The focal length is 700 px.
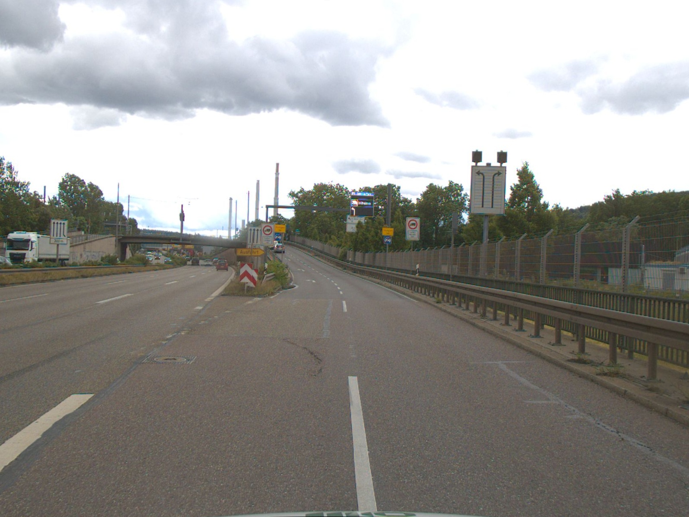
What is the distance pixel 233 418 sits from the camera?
262 inches

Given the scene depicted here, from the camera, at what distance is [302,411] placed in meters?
7.00

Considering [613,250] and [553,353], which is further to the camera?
[613,250]

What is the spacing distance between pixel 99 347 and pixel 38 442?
6.35 metres

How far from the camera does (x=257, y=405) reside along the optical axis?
285 inches

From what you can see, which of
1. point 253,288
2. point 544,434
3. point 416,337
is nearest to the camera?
point 544,434

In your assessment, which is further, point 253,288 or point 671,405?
point 253,288

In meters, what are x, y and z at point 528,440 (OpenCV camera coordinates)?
(1.63, 1.53, 6.21)

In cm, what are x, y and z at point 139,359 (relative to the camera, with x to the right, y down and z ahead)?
(-302, 142, 1014)

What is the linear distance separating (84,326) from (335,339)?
5.91m

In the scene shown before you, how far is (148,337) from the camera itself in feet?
43.7

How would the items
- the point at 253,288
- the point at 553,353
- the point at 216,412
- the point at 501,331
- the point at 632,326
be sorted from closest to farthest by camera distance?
1. the point at 216,412
2. the point at 632,326
3. the point at 553,353
4. the point at 501,331
5. the point at 253,288

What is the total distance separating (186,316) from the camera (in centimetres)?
1855

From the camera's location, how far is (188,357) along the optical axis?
10.4 metres

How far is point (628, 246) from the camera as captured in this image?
12.5 metres

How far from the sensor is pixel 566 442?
604cm

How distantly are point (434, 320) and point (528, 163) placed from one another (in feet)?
37.8

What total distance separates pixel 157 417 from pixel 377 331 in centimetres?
930

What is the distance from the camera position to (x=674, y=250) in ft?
35.3

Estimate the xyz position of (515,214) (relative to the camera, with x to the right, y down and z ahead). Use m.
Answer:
(6.48, -1.58, 26.62)

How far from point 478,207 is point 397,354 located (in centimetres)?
1487

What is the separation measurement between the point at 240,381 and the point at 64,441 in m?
3.13

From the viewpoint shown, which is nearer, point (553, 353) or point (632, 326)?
point (632, 326)
